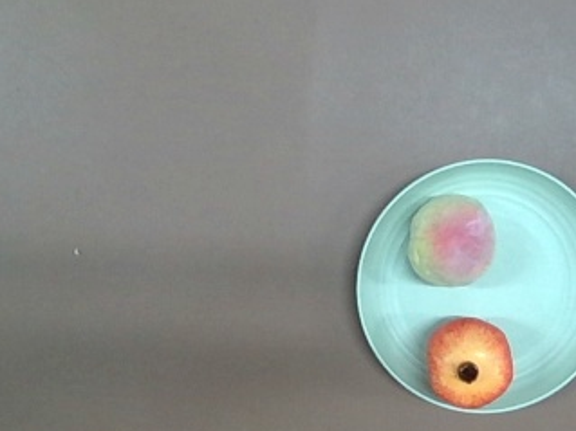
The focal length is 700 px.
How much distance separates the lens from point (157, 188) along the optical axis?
0.65 meters

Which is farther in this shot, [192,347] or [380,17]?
[192,347]

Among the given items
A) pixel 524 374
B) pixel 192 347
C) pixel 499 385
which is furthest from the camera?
pixel 192 347

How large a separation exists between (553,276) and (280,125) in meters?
0.28

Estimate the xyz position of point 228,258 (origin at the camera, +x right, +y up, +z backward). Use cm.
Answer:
(-5.2, -4.0, -64.2)

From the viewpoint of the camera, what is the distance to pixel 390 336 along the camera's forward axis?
0.61m

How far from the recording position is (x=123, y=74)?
64.5cm

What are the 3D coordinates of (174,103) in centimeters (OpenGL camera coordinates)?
(-9.8, 9.8, -64.0)

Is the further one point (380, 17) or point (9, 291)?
point (9, 291)

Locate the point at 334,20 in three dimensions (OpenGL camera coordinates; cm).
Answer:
(4.2, 16.8, -61.4)

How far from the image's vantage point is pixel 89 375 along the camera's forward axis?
2.195ft

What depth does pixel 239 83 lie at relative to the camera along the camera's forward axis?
24.82 inches

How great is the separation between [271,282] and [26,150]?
0.818 feet

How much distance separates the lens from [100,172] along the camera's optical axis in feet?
2.15

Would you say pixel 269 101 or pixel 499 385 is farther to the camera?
pixel 269 101

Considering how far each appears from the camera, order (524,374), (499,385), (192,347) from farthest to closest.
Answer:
(192,347)
(524,374)
(499,385)

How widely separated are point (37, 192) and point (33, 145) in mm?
42

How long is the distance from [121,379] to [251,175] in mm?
226

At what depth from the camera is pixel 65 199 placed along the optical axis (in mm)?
661

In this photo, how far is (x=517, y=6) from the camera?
589mm

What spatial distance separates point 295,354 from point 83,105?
0.29 meters

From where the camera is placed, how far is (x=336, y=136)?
0.62 m
